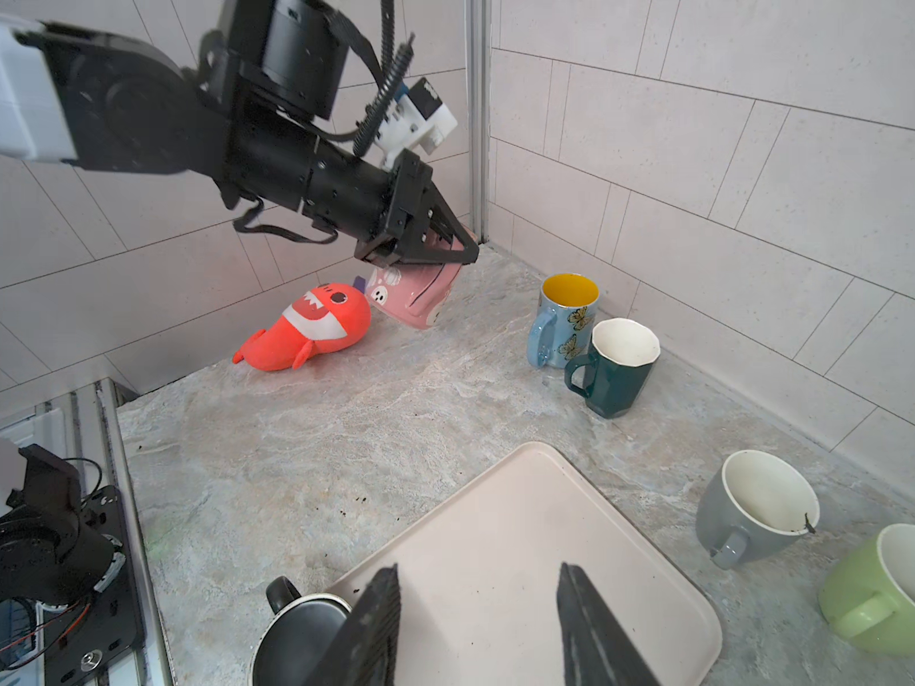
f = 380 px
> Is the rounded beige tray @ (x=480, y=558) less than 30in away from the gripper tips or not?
yes
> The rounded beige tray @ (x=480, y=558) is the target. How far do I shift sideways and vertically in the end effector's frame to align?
right: 0.3in / down: 10.6in
